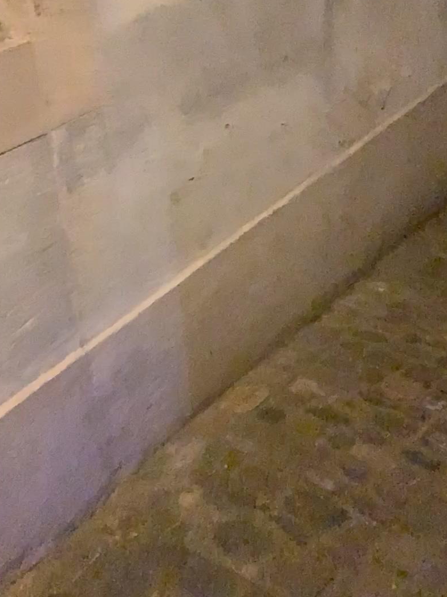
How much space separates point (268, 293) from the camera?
2.35 meters

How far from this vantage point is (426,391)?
225 centimetres

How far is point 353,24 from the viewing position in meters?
2.50

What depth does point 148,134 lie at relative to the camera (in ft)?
5.92

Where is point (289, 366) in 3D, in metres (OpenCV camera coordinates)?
(0.17, 0.17, 2.36)

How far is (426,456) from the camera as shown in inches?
79.4

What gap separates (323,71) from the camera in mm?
2388

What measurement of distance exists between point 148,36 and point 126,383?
705 mm

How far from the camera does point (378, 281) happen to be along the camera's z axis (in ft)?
9.22

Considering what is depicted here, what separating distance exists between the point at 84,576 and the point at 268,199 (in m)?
1.01

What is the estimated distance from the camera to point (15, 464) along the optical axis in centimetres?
165

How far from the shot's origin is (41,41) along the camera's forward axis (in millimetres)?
1499

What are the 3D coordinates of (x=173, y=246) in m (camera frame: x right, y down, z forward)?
(-0.11, -0.11, 1.97)

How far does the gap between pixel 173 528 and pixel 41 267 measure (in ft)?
1.95

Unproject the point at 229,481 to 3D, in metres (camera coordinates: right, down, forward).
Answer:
(0.01, 0.39, 1.95)
